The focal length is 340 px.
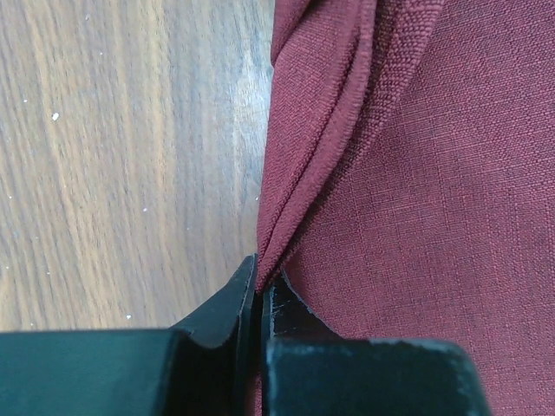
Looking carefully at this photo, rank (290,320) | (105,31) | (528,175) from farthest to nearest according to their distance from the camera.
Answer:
(105,31)
(528,175)
(290,320)

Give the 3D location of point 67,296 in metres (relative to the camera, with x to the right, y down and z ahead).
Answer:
(-0.118, 0.047, 0.183)

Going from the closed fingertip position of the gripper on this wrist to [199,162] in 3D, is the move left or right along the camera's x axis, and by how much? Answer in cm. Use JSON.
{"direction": "left", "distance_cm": 3.2}

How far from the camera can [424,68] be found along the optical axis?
0.435ft

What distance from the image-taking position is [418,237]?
0.466 ft

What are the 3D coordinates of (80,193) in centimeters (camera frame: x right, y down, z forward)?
(-10.6, -0.9, 17.5)

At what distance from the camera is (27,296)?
0.615ft

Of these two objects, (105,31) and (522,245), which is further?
(105,31)

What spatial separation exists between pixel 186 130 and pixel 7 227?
0.394 feet

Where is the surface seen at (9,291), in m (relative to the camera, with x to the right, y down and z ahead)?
(-0.155, 0.046, 0.190)

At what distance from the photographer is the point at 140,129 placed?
16.5 cm

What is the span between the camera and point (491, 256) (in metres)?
0.138

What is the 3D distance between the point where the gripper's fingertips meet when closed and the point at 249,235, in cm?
1.9

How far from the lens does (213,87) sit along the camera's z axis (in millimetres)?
157

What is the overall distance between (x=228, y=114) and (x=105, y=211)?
0.269 feet

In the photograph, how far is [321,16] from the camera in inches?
5.01

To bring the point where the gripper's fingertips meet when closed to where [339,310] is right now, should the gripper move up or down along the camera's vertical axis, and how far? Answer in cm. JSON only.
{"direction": "down", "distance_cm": 2.0}

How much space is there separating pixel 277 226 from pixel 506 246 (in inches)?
3.74

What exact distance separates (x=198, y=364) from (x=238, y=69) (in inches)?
5.49

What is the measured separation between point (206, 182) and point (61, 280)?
0.101 m

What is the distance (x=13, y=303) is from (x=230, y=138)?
0.520 ft

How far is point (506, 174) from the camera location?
13.3cm

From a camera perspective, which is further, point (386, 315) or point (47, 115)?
point (47, 115)

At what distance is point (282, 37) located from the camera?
0.466 ft

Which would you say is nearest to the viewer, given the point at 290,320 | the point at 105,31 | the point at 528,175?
the point at 290,320

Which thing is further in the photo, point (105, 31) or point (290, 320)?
point (105, 31)

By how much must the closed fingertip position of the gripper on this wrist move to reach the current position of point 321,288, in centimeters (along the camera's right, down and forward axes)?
(2.5, 1.0, 0.4)
